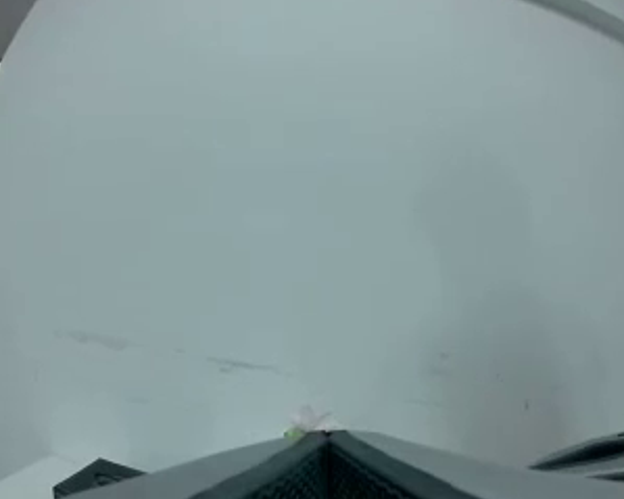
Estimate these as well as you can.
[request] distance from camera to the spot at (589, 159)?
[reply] 0.615 m from the camera.
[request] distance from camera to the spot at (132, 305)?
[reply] 0.564 m from the camera.
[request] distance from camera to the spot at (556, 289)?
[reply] 0.555 m from the camera.
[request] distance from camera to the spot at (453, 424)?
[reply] 0.506 m from the camera.
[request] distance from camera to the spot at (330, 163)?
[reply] 0.613 m from the camera.
